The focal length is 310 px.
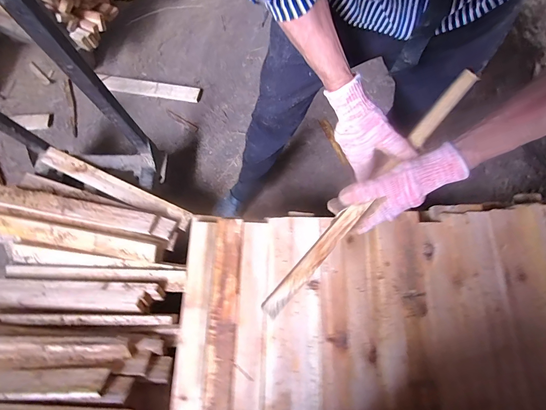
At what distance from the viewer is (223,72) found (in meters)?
1.249

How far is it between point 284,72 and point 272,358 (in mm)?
527

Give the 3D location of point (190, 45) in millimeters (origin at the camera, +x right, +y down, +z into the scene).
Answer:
(-343, -661, 1289)

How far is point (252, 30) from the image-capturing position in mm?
1303

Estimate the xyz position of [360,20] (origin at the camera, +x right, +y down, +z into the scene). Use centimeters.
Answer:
(13.4, -28.1, 47.5)

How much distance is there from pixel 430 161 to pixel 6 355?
924mm

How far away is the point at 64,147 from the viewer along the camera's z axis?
1.170 meters

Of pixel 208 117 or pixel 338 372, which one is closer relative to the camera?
pixel 338 372

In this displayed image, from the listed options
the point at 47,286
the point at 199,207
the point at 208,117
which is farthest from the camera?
the point at 208,117

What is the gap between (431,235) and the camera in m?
0.640

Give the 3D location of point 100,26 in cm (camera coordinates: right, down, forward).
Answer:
(-59.3, -61.2, 107.0)

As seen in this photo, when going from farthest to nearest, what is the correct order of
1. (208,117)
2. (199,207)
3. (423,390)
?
(208,117) > (199,207) > (423,390)

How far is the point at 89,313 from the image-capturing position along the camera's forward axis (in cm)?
75.2

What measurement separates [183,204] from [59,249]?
1.213ft

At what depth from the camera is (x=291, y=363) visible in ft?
1.868

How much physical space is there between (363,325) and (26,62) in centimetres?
158.7

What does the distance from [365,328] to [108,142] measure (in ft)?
3.681

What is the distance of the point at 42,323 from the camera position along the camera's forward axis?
743 millimetres

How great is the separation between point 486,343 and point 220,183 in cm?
85.7

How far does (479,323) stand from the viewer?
0.588m

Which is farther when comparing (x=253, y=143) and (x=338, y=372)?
(x=253, y=143)

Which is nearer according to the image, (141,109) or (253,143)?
(253,143)

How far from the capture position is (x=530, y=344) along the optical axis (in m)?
0.585
